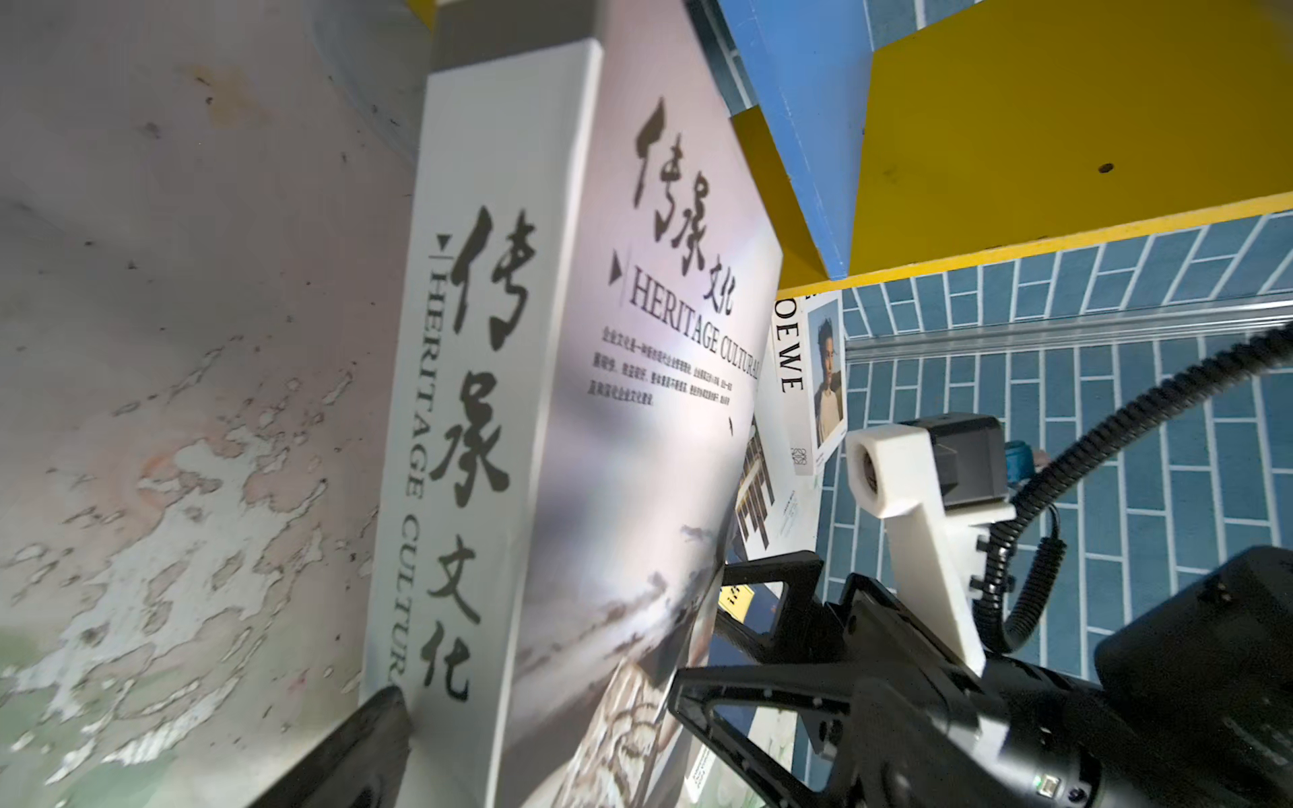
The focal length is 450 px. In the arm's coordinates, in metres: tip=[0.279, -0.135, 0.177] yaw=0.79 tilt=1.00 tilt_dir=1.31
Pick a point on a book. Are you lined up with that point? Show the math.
Book: pixel (594, 254)
Going straight down, the gripper lands at: (308, 566)
Gap right in the image ≈ -0.020 m (as if seen from straight overhead; perspective puts the point's pixel right of the landing spot)
Gap up in the image ≈ 0.079 m
Image right, in the arm's axes = (cos(yaw), sin(yaw)) = (cos(0.79), sin(0.79)) = (0.704, 0.710)
Image up, in the arm's axes = (-sin(yaw), cos(yaw)) = (-0.710, 0.704)
Move = gap right × image right + gap up × image up = -0.020 × (0.704, 0.710) + 0.079 × (-0.710, 0.704) = (-0.070, 0.041) m
New position = tip + move = (0.279, -0.135) + (-0.070, 0.041) = (0.209, -0.094) m
Length of the move = √((-0.070)² + 0.041²) = 0.081 m
Lined up (within 0.02 m)? 0.081 ≥ 0.02, so no
